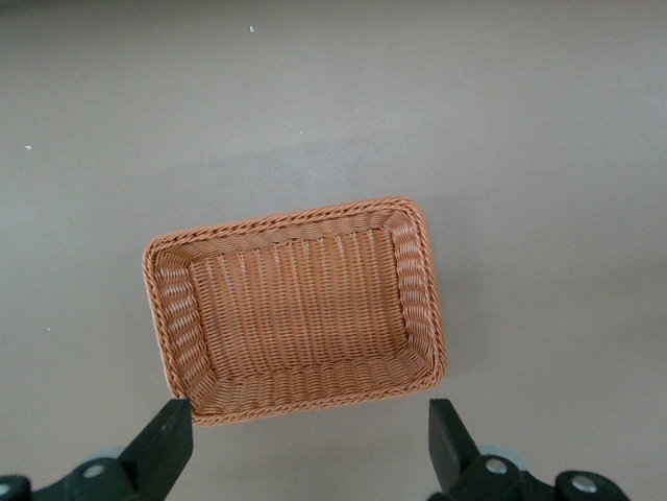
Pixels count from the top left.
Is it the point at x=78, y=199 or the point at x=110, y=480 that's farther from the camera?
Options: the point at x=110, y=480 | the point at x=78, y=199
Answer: the point at x=78, y=199
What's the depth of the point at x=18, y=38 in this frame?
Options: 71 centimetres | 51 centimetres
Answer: 51 centimetres
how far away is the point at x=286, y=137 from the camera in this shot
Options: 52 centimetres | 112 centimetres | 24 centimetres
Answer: 52 centimetres
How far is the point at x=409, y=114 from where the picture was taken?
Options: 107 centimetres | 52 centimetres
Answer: 52 centimetres
